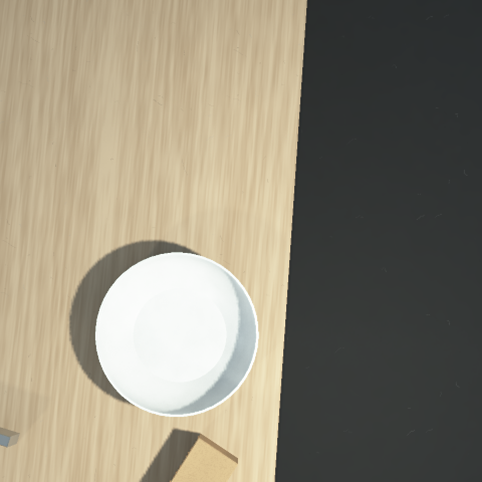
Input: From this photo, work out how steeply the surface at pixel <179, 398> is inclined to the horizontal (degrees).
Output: Roughly 40°
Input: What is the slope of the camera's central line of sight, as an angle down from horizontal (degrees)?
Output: Roughly 82°
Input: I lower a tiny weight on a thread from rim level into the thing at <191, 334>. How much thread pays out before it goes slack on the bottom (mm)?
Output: Roughly 37 mm
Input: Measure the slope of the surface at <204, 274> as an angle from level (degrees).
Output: Roughly 44°
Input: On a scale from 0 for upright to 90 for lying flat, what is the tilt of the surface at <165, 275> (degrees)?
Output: Roughly 52°
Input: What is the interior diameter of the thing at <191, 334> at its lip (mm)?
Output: Roughly 137 mm
